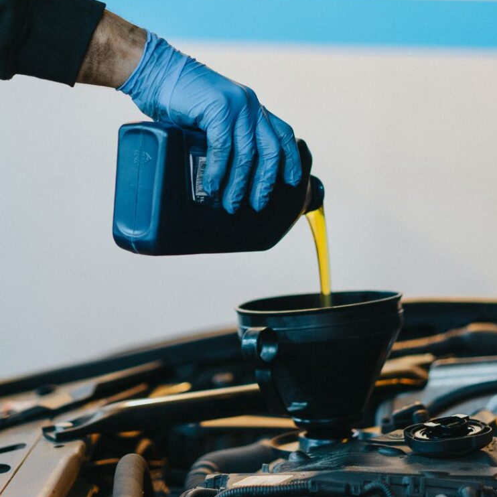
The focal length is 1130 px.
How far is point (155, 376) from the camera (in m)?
1.538
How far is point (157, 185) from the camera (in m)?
1.055
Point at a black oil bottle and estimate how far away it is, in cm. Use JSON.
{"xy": [184, 201], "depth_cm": 108.2}
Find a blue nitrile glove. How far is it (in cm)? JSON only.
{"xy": [219, 119], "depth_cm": 113.1}
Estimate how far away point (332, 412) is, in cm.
110.8
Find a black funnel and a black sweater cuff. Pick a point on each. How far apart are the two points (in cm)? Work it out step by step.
Black funnel: pixel (320, 354), depth ≈ 106.4 cm
Black sweater cuff: pixel (58, 33), depth ≈ 115.3 cm
Gap in the image plane ≈ 41.5 cm
Depth gap = 115.3 − 106.4 = 8.9 cm
Straight-line distance = √(gap in the image plane² + depth gap²) = √(41.5² + 8.9²) = 42.4 cm
